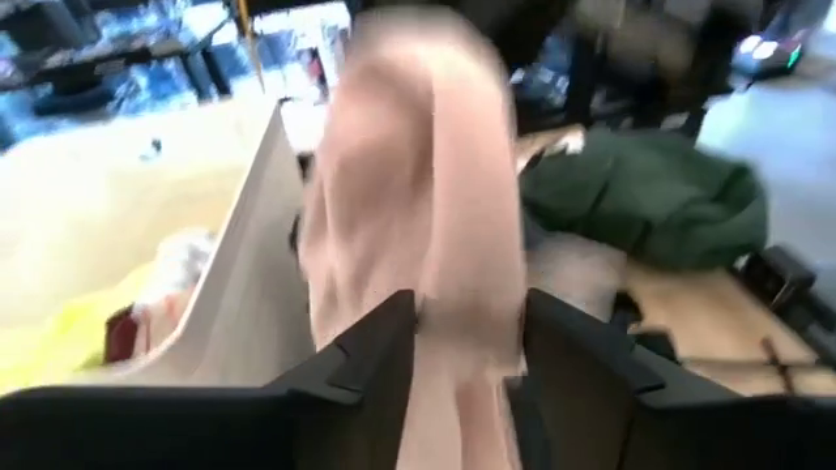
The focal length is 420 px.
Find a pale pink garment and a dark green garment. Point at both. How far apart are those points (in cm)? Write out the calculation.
Pale pink garment: at (410, 226), depth: about 12.5 cm
Dark green garment: at (655, 197), depth: about 41.9 cm
Gap across the image: about 23.9 cm
Depth gap = 41.9 - 12.5 = 29.4 cm
Straight-line distance = sqrt(gap across the image^2 + depth gap^2) = sqrt(23.9^2 + 29.4^2) = 37.9 cm
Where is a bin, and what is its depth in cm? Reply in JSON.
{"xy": [99, 195], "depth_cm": 51.4}
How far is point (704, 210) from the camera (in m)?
0.41
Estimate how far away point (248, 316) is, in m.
0.29
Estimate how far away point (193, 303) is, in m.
0.22
